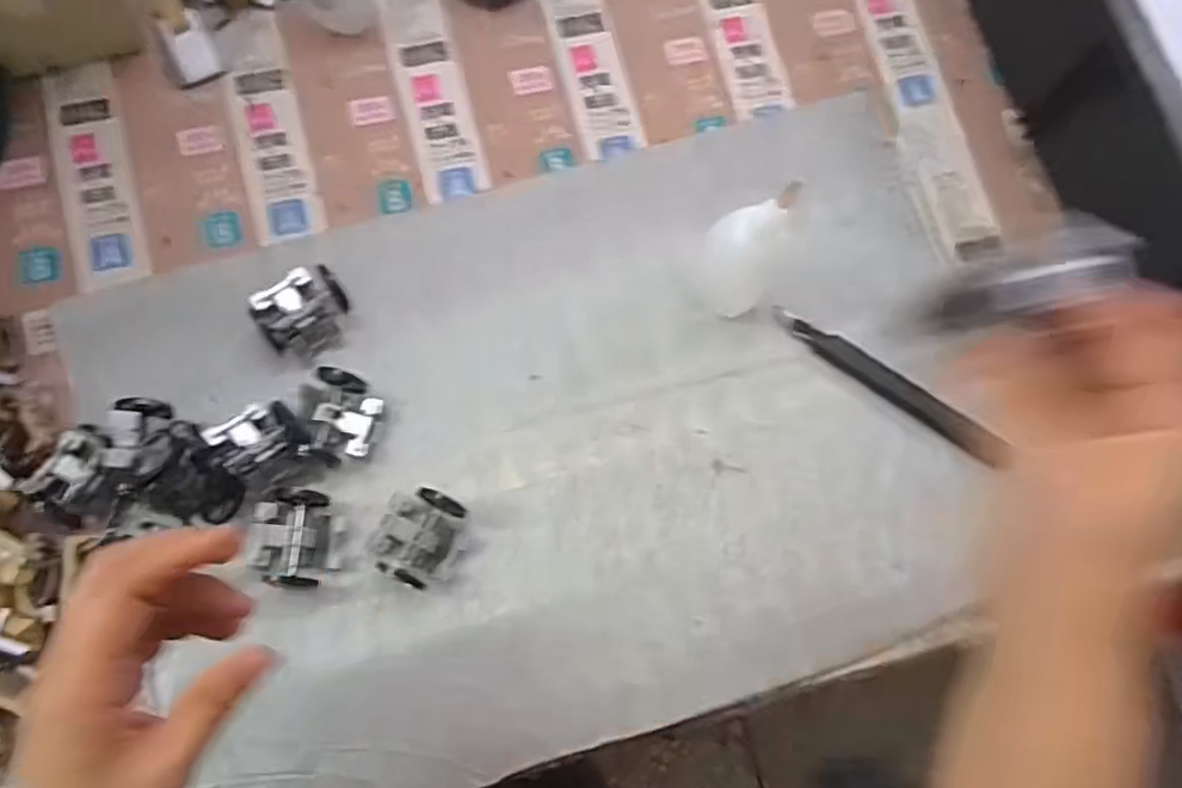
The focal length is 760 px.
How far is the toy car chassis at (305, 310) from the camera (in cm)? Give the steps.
Opposite edges: (262, 336), (343, 286)
Physical size ≈ 5.1 cm
Apparent size = √((343 - 262)² + (336 - 286)²) = 95 px
Depth = focal length · physical size / apparent size = 760 · 5.1 / 95 = 40.8 cm
